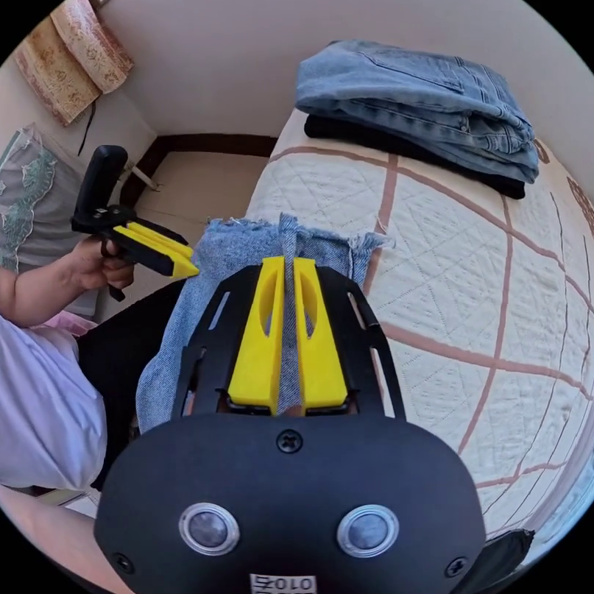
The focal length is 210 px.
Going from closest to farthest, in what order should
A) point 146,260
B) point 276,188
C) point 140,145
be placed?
point 146,260 → point 276,188 → point 140,145

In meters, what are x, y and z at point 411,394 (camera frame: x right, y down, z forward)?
(0.113, 0.098, 0.173)

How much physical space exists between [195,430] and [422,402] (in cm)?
21.1

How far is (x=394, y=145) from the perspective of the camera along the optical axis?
19.9 centimetres

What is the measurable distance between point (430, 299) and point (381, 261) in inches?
2.52

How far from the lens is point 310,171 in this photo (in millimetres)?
216

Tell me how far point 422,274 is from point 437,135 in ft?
0.573

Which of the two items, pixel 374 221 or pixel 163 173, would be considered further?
pixel 163 173

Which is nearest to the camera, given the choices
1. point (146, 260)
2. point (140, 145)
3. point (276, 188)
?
point (146, 260)

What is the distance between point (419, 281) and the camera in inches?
7.30

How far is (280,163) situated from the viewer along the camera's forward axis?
0.233 metres

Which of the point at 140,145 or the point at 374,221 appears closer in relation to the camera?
the point at 374,221

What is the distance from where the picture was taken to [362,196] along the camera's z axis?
20.2 centimetres

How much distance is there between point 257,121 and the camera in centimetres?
65.0

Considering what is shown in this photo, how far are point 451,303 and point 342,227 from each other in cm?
14.1

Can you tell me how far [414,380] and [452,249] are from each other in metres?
0.146

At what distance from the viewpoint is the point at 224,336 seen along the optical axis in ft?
0.257

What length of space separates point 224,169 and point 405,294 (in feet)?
3.487

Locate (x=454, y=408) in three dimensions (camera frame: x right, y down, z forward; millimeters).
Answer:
(172, 124, 167)

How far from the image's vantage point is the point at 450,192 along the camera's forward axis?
194mm

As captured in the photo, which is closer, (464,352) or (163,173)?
(464,352)

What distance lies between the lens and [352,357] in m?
0.074

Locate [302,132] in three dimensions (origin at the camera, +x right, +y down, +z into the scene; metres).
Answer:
(0.008, -0.231, 0.233)
